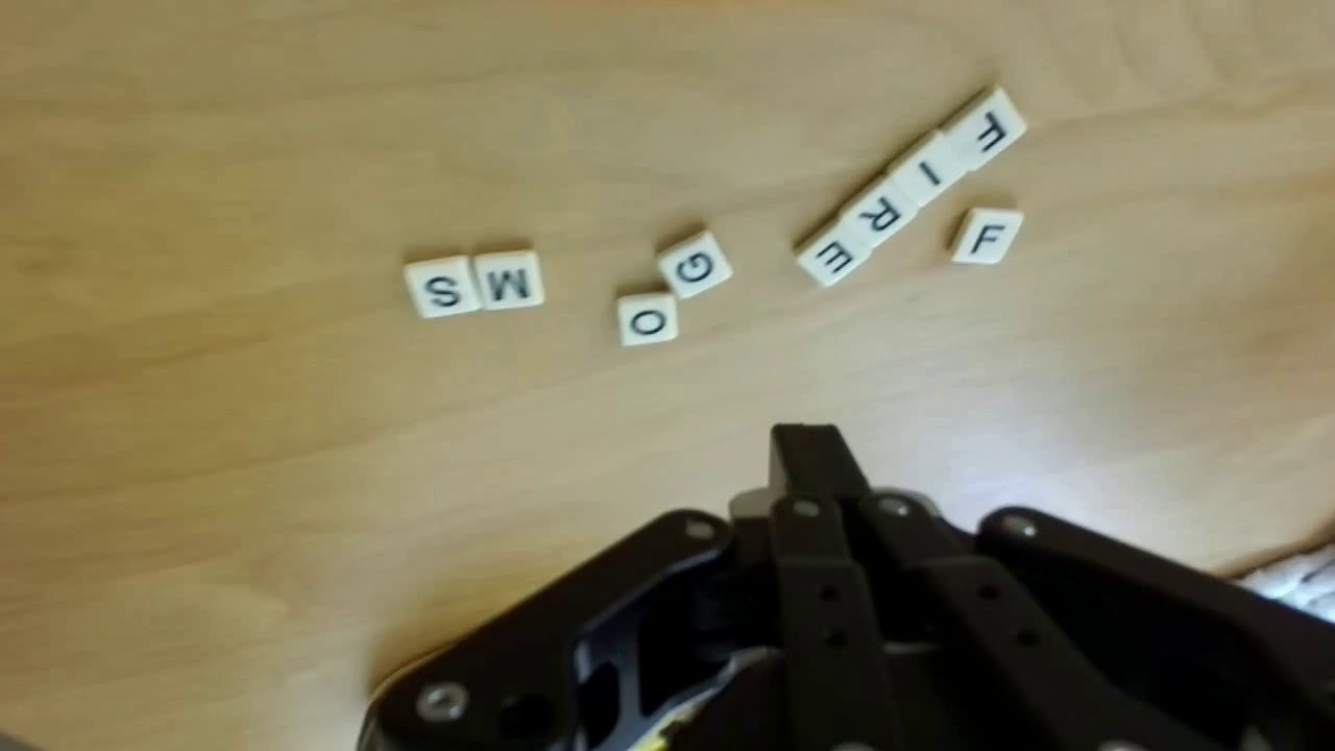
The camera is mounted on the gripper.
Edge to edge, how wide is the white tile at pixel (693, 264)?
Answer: 19 mm.
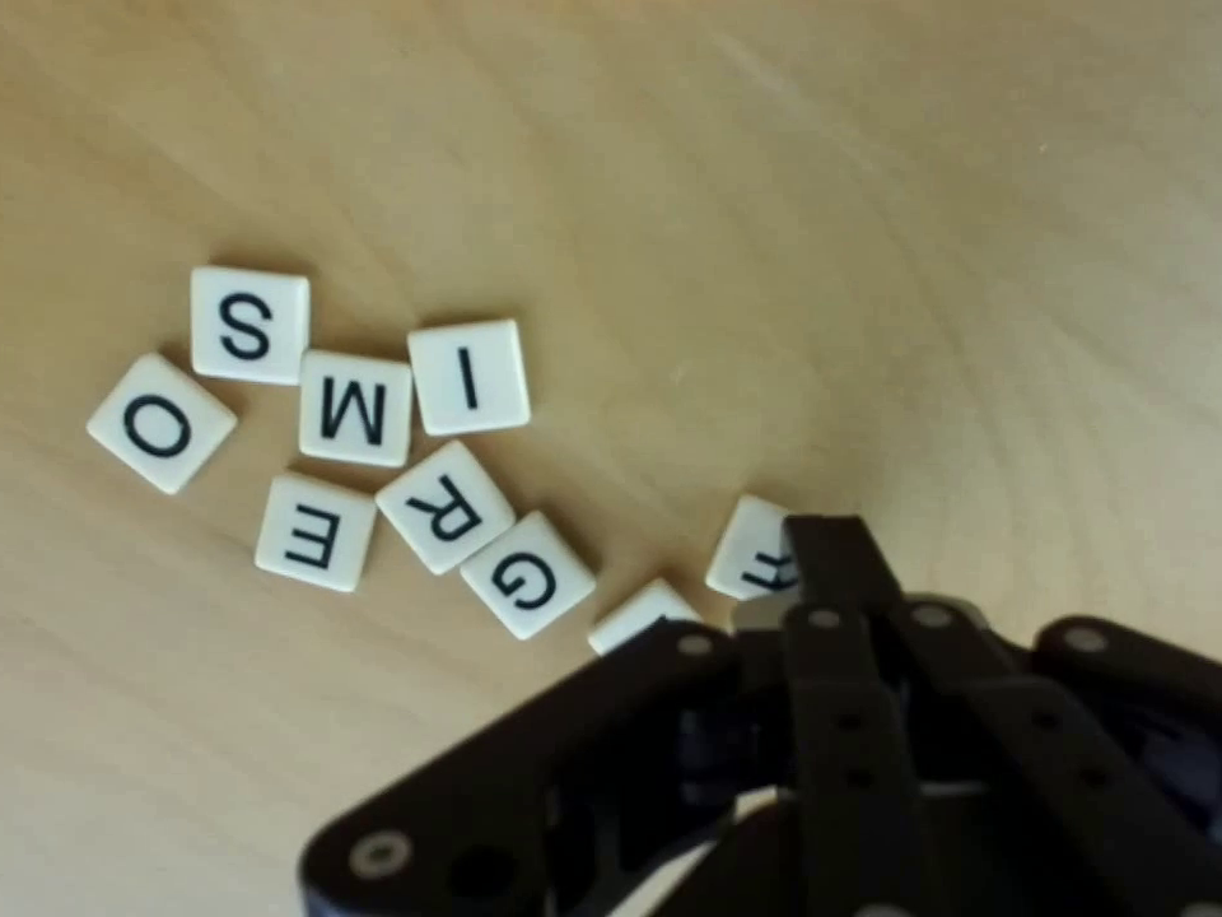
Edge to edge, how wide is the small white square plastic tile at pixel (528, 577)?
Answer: 19 mm.
